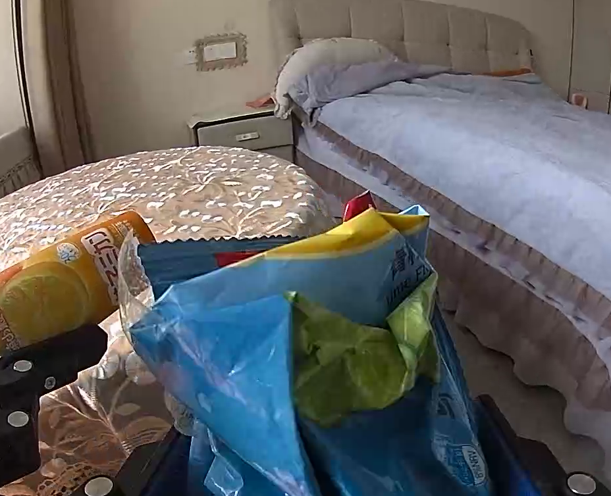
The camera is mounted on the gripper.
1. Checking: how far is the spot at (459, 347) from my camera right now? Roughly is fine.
approx. 96 centimetres
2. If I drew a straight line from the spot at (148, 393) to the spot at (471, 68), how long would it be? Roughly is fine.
approx. 267 centimetres
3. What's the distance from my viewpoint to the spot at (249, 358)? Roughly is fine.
approx. 7 centimetres
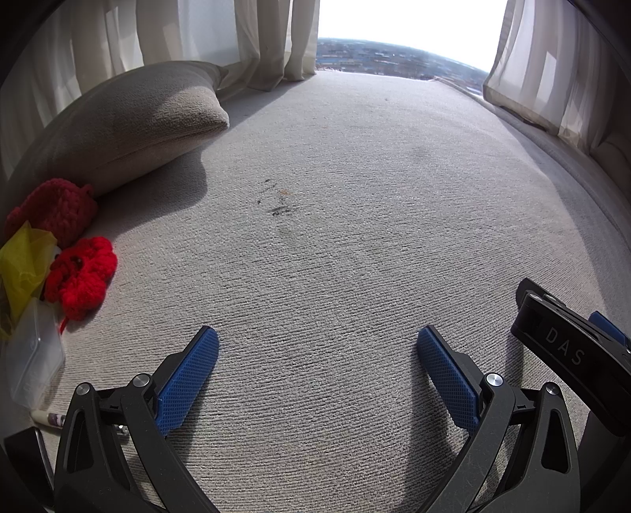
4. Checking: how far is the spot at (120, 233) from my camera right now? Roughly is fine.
approx. 16 centimetres
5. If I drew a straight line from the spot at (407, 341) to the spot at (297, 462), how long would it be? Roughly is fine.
approx. 8 centimetres
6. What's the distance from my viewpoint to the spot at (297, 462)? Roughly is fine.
approx. 8 centimetres
